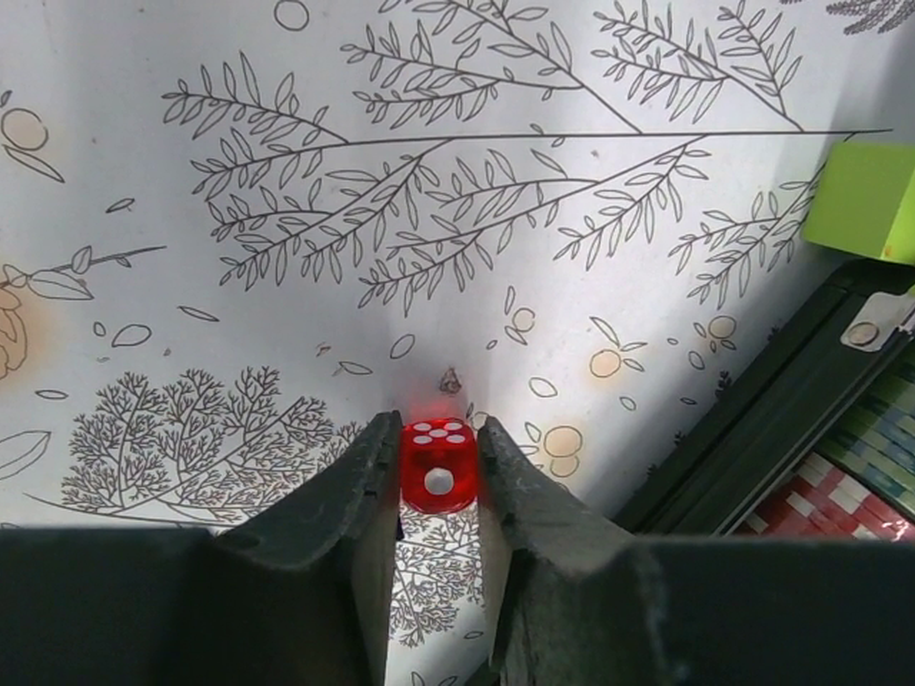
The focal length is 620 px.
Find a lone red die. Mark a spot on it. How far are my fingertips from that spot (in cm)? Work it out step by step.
Where the fingertips would meet: at (437, 427), depth ≈ 14.9 cm
Lone red die: at (438, 465), depth ≈ 13.6 cm
Forward = object depth - fingertip depth = 13.6 - 14.9 = -1.3 cm
Right of the fingertips ≈ 0.0 cm
Down from the fingertips ≈ 0.7 cm
Distance = √(forward² + right² + down²) = √((-1.3)² + 0.0² + 0.7²) = 1.5 cm
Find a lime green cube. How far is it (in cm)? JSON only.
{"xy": [902, 205], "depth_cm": 13.3}
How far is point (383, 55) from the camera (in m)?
0.124
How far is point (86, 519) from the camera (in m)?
0.146
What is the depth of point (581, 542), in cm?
7.3
